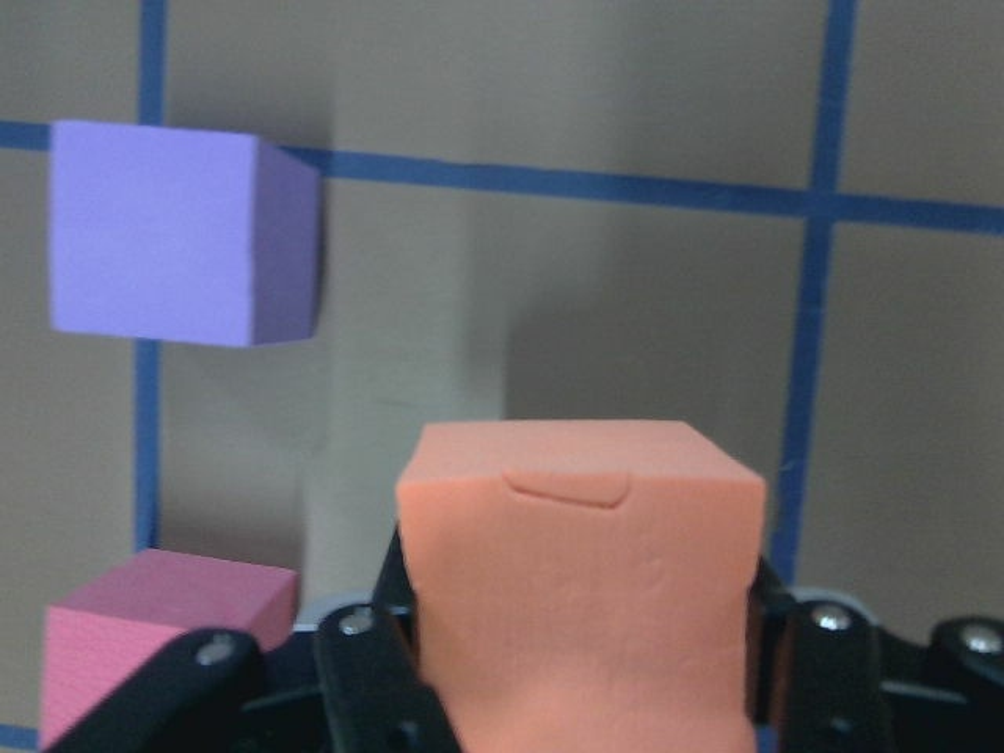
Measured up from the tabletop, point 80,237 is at 6.1 centimeters.
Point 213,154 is 6.1 centimeters above the tabletop.
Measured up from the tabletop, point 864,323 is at 0.0 centimeters.
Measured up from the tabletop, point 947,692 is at 16.2 centimeters.
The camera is 26.4 centimeters above the tabletop.
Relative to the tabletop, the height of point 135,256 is 6.1 centimeters.
